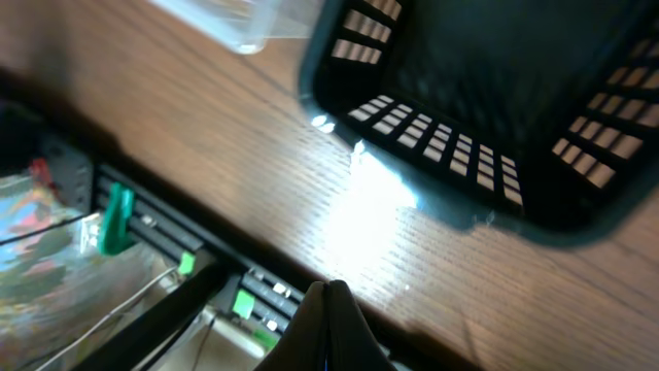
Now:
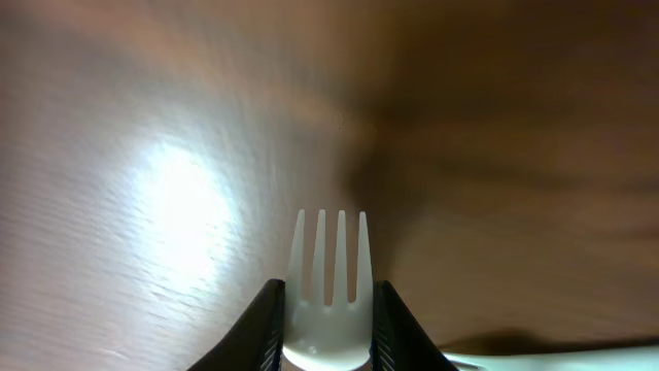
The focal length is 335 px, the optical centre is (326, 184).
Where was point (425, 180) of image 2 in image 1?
out of view
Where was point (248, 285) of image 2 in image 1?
out of view
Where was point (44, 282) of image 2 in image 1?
out of view
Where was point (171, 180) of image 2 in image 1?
out of view
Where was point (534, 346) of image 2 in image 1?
out of view
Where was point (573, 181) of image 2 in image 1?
out of view
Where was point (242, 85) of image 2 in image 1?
out of view
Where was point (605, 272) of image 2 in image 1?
out of view
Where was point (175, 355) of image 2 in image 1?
out of view
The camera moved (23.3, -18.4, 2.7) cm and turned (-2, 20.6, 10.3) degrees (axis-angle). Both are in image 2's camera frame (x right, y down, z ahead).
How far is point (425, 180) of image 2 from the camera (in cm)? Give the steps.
Same point in image 1: out of view, so can't triangulate
Depth by eye ≈ 13.8 cm
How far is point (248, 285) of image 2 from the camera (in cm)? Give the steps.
Same point in image 1: out of view, so can't triangulate
Depth by eye ≈ 15.6 cm
